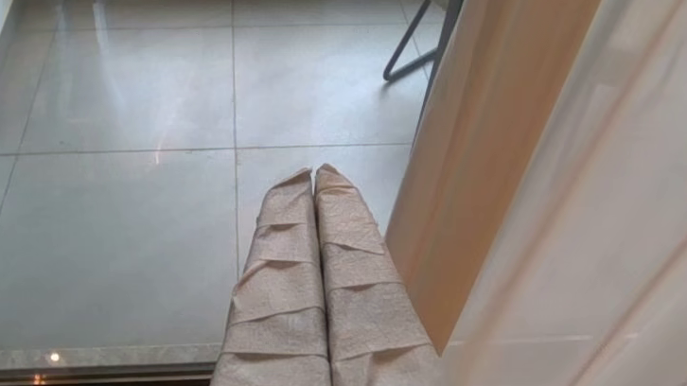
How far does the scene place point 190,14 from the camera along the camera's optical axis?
6.230 ft

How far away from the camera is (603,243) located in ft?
2.108

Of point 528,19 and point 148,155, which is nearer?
point 528,19

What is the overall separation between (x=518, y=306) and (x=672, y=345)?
9.02 inches

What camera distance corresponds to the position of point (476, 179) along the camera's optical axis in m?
0.499

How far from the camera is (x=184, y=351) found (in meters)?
1.190

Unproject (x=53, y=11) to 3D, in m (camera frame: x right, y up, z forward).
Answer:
(-0.906, 0.568, 1.846)

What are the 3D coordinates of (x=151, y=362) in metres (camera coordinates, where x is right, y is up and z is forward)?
(-0.374, -0.334, 1.150)

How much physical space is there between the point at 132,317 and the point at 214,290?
182mm

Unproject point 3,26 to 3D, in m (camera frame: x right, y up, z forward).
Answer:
(-0.971, 0.477, 1.666)

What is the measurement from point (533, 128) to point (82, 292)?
108.0 cm

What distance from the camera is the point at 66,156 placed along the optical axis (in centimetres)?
147.9

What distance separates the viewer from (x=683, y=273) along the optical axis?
2.283ft

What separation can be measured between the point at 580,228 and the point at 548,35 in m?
0.272

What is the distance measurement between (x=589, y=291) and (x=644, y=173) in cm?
18.4

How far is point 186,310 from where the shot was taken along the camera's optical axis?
1.261 metres

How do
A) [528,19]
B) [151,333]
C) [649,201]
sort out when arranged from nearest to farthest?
1. [528,19]
2. [649,201]
3. [151,333]

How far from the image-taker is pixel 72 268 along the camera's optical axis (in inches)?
50.74

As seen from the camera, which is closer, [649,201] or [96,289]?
[649,201]

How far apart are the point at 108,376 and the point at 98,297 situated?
0.213 meters

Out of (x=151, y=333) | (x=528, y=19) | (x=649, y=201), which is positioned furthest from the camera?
(x=151, y=333)

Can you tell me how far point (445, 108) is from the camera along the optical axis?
43.7 centimetres
